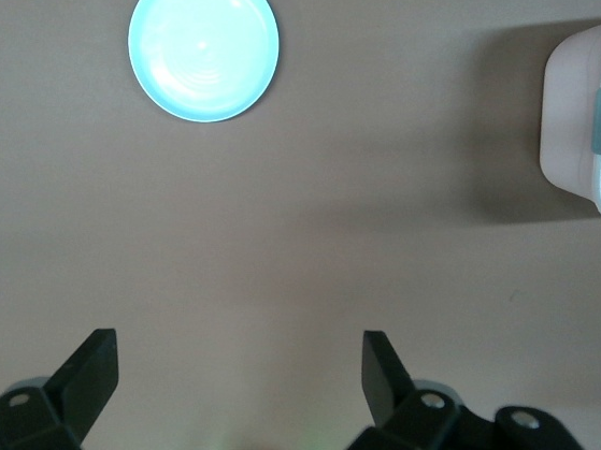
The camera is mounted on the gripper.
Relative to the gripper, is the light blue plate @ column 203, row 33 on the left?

yes

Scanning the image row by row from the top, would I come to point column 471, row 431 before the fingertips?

no

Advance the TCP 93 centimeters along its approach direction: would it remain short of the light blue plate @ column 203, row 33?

no

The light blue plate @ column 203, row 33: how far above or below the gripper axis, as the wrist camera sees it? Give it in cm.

23.3 centimeters up

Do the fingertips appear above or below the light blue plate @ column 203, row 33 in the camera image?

below

